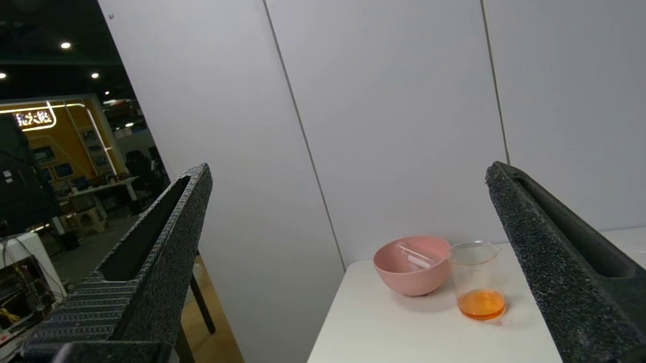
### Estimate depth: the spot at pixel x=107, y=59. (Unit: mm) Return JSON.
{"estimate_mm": 3877}

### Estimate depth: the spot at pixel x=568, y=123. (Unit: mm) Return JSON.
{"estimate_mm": 644}

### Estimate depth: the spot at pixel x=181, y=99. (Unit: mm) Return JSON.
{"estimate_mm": 829}

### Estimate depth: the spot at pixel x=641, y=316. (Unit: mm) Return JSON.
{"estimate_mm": 64}

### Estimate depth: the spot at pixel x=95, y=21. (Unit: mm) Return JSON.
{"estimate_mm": 3576}

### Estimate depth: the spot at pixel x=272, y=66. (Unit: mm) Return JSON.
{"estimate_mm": 751}

